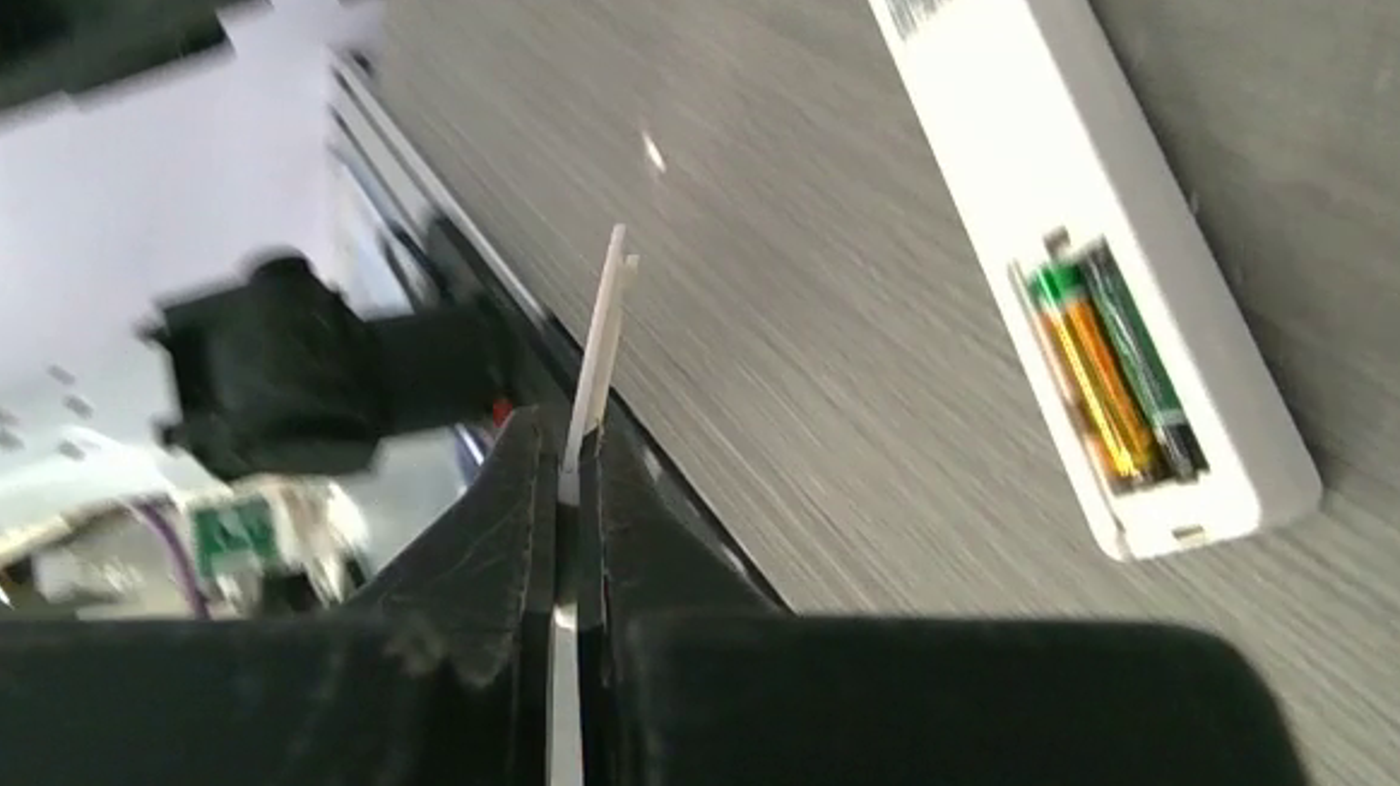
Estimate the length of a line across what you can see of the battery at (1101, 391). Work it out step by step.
True size ~ 4.4 cm
Endpoints: (1045, 265), (1142, 482)
Apparent size = sqrt((1142 - 1045)**2 + (482 - 265)**2) = 238 px
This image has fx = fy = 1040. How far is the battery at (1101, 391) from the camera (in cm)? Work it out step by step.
Distance = focal length * true size / apparent size = 1040 * 4.4 / 238 = 19.2 cm
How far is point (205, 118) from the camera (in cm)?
70.3
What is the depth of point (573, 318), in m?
0.441
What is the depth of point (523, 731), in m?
0.053
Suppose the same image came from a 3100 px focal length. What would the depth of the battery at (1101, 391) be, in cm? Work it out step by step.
Distance = focal length * true size / apparent size = 3100 * 4.4 / 238 = 57.3 cm
